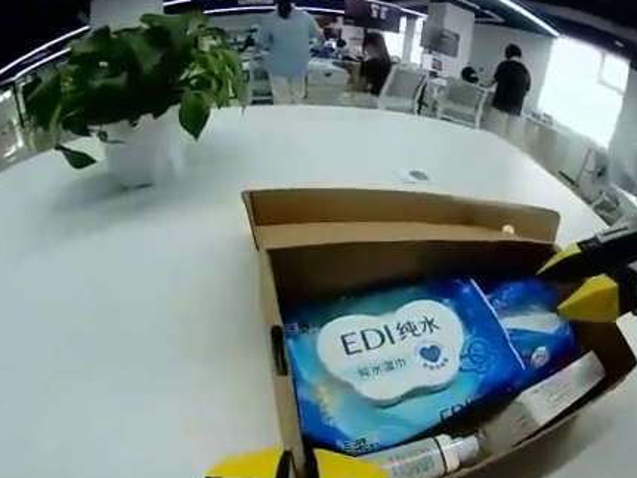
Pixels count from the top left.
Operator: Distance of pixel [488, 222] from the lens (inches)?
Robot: Looks like 14.5 inches.
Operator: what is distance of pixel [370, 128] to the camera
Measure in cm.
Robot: Approximately 80.7 centimetres.
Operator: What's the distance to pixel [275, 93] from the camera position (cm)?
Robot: Depth: 258.8 centimetres.
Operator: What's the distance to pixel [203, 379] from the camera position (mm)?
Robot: Pixel [203, 379] sits about 208 millimetres away.
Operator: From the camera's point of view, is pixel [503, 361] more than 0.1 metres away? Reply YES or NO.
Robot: YES.
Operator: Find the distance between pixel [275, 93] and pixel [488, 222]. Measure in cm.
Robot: I get 263.5 centimetres.
